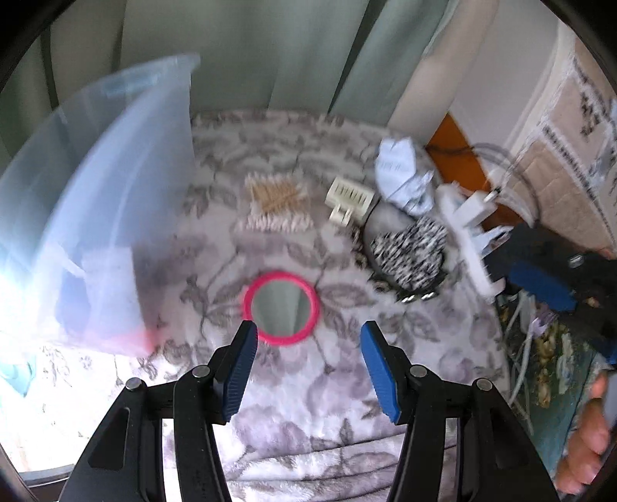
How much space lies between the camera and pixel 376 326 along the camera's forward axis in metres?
0.113

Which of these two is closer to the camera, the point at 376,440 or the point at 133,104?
the point at 133,104

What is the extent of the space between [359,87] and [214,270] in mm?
372

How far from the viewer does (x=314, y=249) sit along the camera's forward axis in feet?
0.844

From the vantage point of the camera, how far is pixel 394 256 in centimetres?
25.2

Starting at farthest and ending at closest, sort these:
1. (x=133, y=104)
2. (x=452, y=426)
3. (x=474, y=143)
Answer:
(x=474, y=143) → (x=452, y=426) → (x=133, y=104)

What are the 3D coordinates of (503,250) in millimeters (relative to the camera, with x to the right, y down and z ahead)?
(250, -19, 221)

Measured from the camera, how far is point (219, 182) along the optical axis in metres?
0.281

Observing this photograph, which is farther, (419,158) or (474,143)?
(419,158)

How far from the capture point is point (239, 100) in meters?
0.329

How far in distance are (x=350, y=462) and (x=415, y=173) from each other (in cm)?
31.0

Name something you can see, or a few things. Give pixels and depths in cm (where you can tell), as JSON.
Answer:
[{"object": "pink-rimmed round mirror", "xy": [282, 307]}, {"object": "clear plastic bin", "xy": [96, 216]}, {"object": "leopard-print scrunchie", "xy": [411, 251], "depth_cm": 25.3}, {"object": "cream plastic clip", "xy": [349, 201], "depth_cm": 26.7}]

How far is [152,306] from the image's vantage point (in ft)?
0.629

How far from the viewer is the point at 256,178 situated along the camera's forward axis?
25.6 centimetres

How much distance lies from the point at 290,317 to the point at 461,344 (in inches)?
8.22

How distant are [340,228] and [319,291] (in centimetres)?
8.4

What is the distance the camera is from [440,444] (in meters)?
0.042

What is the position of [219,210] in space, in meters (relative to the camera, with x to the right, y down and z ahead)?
(-0.102, -0.065, 0.262)
